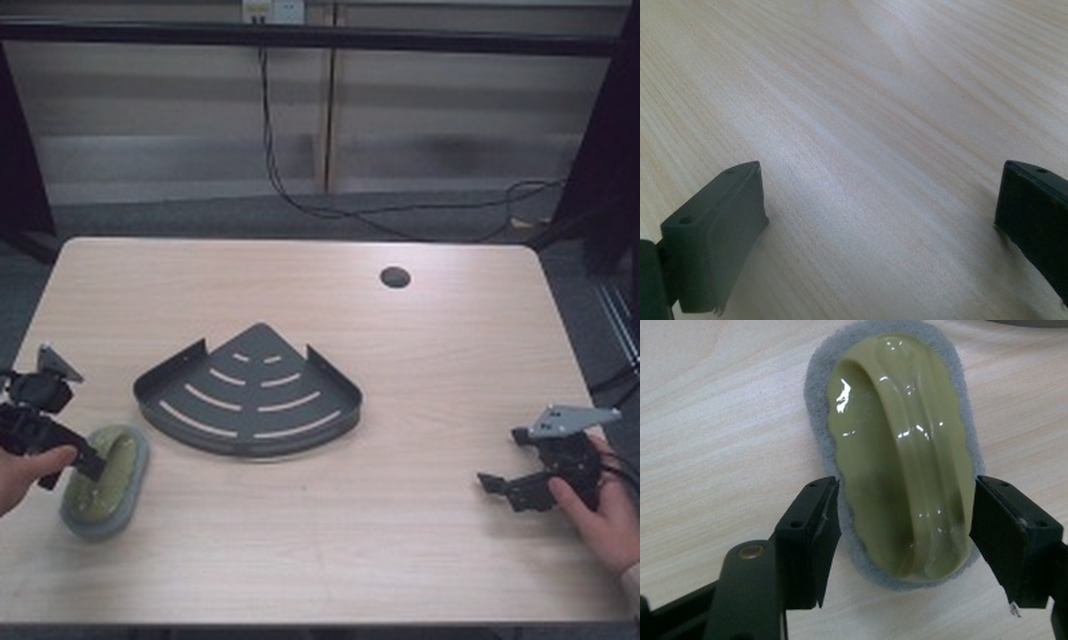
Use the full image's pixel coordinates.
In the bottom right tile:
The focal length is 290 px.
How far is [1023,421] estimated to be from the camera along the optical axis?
167 mm

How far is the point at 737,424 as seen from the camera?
15.6cm

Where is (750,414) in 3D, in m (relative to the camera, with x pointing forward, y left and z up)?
(0.156, 0.054, 0.034)

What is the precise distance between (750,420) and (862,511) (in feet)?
0.26

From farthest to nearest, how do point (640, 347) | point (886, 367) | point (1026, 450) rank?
point (1026, 450)
point (640, 347)
point (886, 367)

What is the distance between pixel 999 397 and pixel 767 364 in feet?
0.43

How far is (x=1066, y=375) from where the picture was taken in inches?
6.47

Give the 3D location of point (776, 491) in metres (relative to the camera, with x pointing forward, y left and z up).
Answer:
(0.162, 0.042, -0.006)

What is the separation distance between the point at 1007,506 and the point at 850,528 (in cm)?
7.2

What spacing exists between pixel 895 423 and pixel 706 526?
123mm

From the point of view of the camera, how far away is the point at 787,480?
162 millimetres

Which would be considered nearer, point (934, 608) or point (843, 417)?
point (843, 417)

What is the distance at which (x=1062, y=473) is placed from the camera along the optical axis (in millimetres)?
172

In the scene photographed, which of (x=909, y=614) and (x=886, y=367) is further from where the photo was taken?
(x=909, y=614)

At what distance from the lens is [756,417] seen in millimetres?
156

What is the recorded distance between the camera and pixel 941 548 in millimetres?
104

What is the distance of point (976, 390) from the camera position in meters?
0.16
